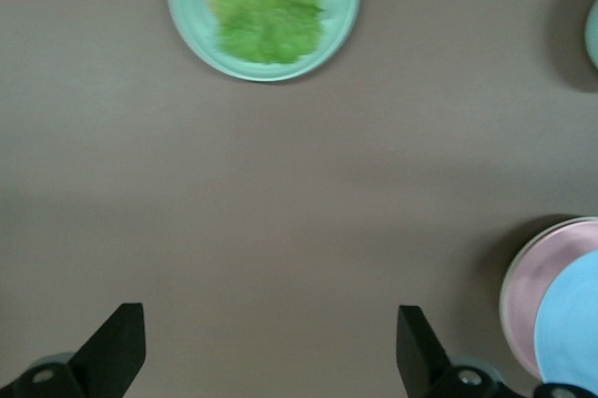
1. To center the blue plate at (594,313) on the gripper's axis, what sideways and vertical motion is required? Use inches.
right 12.7 inches; down 4.5 inches
